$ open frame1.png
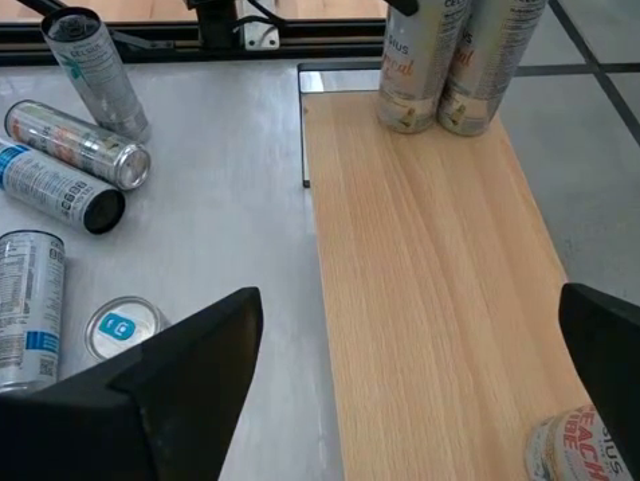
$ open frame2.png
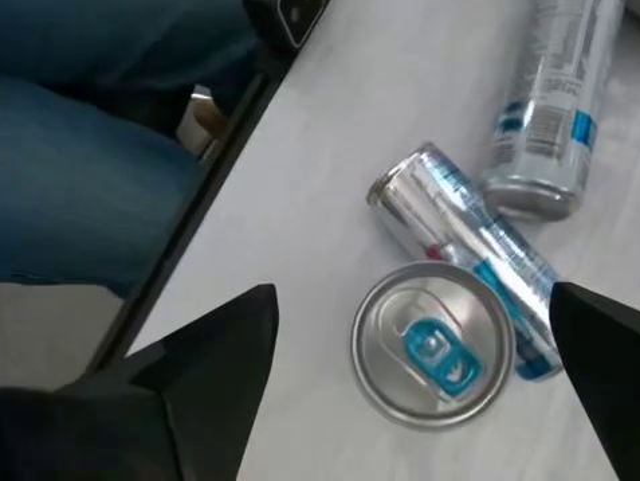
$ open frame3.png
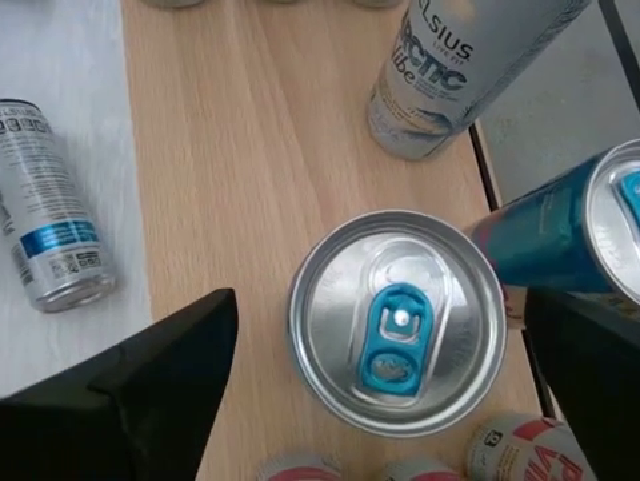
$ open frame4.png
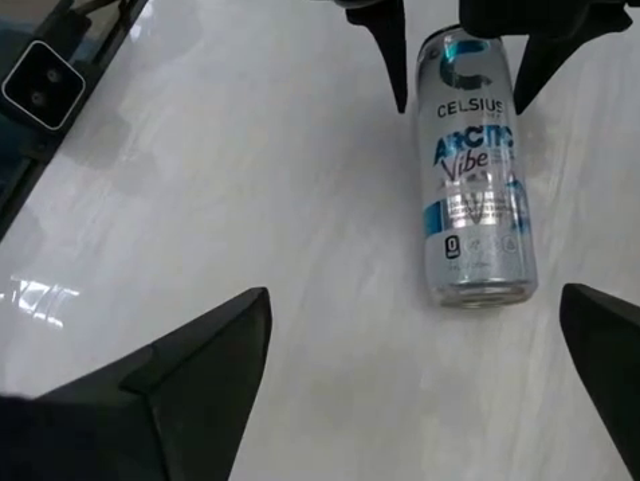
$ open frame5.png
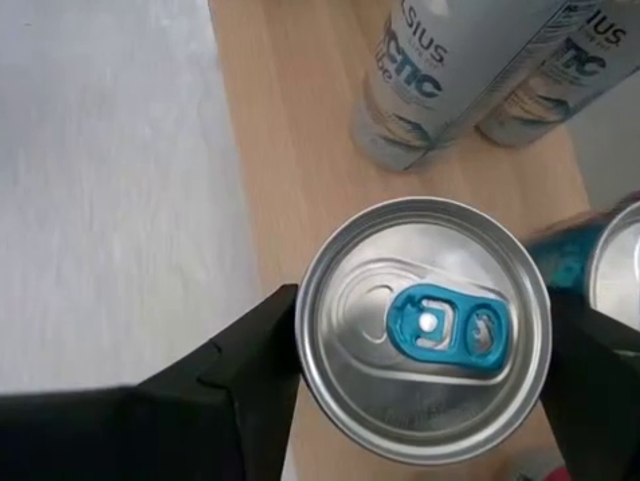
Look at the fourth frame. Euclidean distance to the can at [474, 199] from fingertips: 12 centimeters
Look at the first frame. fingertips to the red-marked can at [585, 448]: 17 centimeters
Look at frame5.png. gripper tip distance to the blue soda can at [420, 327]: 2 centimeters
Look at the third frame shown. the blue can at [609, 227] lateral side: right
